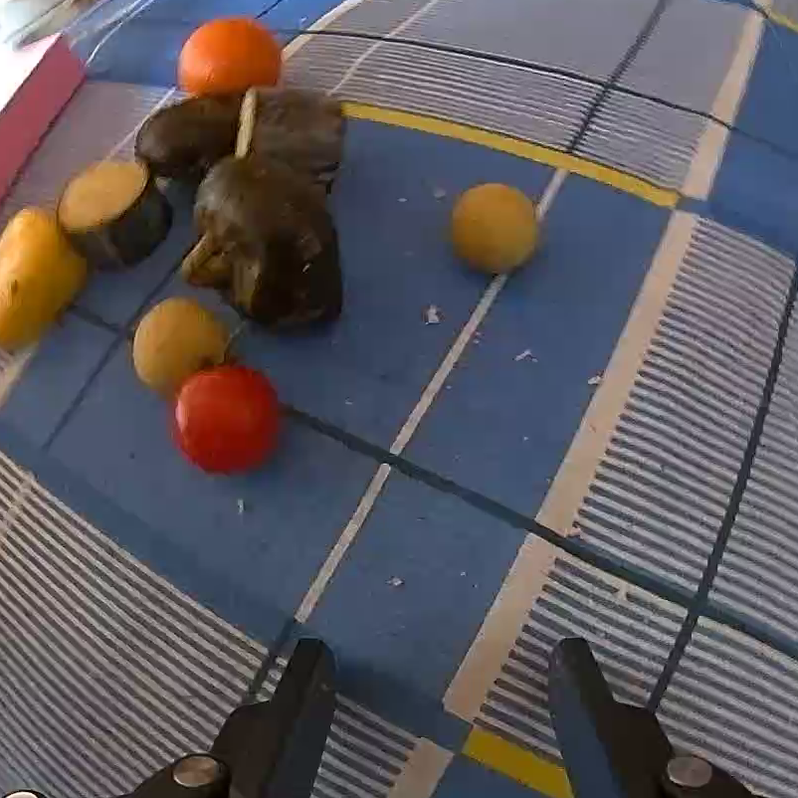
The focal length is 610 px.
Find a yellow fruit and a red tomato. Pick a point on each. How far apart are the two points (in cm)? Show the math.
Yellow fruit: at (35, 274), depth ≈ 15.0 cm
Red tomato: at (229, 413), depth ≈ 13.1 cm
Gap in the image plane ≈ 9.2 cm
Depth gap = 15.0 − 13.1 = 1.9 cm
Straight-line distance = √(gap in the image plane² + depth gap²) = √(9.2² + 1.9²) = 9.4 cm
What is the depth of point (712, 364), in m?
0.143
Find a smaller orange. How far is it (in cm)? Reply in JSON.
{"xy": [229, 59], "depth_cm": 16.7}
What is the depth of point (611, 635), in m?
0.125
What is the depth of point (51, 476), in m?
0.152
